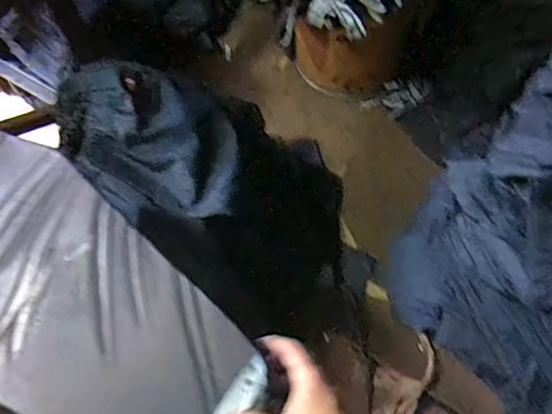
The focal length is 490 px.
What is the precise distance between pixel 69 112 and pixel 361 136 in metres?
0.939

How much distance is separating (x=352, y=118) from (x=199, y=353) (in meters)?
1.171

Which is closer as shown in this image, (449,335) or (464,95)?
(449,335)

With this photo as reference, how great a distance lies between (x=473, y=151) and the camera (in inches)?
50.55

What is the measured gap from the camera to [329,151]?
159.6cm

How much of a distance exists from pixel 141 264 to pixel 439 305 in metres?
0.791

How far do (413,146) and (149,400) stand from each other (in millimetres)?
1234

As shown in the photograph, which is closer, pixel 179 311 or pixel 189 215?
pixel 179 311

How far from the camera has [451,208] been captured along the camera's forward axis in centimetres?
113.1

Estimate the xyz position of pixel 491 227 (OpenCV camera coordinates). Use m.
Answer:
(0.403, 0.035, 0.928)

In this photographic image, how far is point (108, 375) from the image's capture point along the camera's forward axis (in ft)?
1.669

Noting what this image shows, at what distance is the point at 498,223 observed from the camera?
36.08 inches

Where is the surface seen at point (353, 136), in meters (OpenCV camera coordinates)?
(0.246, -0.227, 1.557)

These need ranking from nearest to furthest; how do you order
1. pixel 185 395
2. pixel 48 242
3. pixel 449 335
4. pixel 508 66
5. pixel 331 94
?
pixel 185 395 < pixel 48 242 < pixel 449 335 < pixel 508 66 < pixel 331 94

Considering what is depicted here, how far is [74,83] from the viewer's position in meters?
0.855

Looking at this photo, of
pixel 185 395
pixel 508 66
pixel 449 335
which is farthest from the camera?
pixel 508 66

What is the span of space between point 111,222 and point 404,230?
925 millimetres

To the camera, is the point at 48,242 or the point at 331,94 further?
the point at 331,94

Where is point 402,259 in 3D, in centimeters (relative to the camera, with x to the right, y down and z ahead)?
(32.6, 13.2, 128.8)

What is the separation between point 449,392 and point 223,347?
37.27 inches

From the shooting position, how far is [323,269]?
1.320 meters

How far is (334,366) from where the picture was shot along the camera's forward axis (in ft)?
4.215

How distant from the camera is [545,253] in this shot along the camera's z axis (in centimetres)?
84.3
